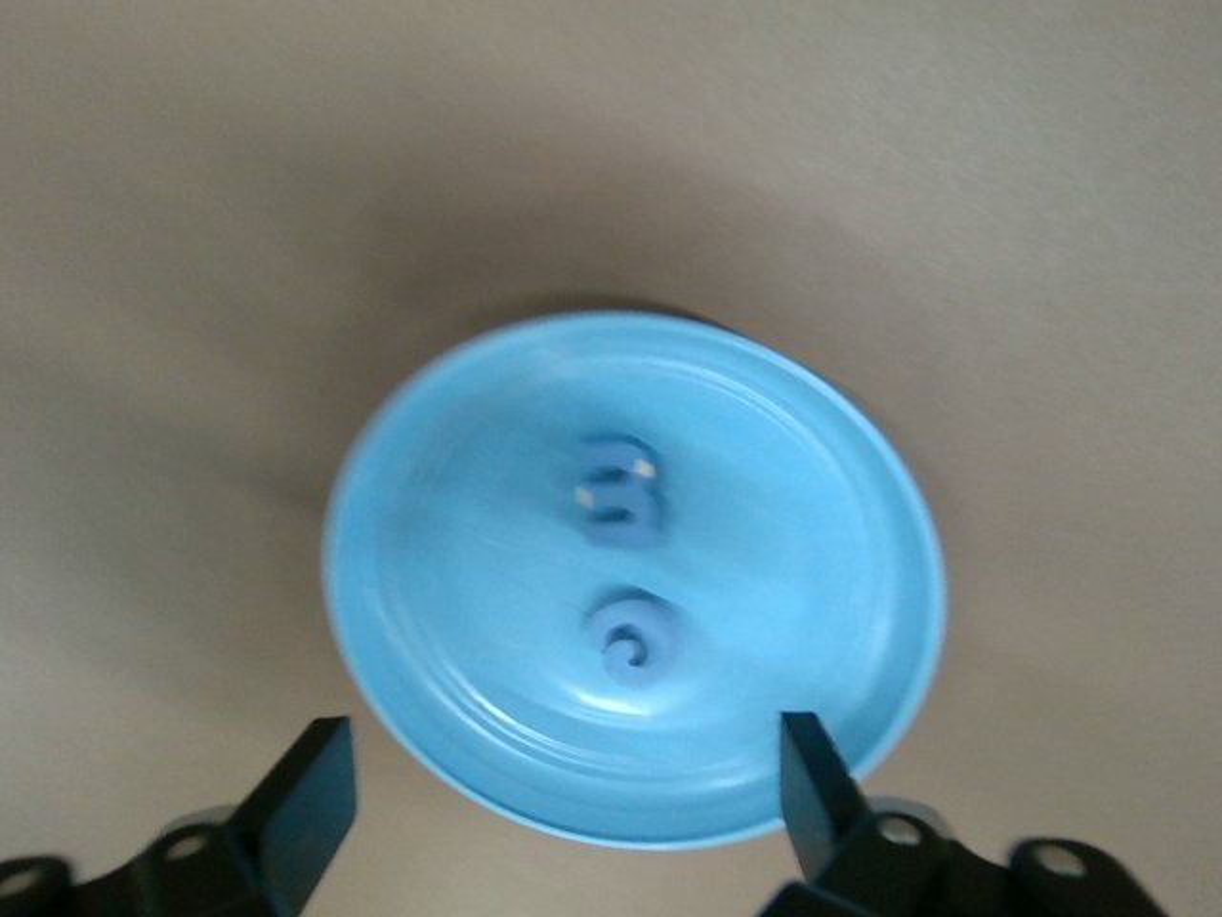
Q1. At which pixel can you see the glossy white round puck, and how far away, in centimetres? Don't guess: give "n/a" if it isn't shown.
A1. n/a

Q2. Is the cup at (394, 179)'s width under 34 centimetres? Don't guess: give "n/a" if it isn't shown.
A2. n/a

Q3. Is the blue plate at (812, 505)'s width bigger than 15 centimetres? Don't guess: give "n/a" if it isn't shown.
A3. Yes

